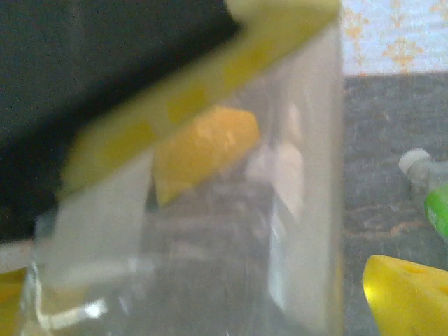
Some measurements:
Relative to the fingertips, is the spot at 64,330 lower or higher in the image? The spot at 64,330 is lower in the image.
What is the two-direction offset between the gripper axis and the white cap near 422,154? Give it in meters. You'd move 0.227 m right and 0.053 m down.
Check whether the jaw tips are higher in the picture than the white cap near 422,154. No.
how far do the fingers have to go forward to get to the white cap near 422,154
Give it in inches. The white cap near 422,154: 8.7 in.
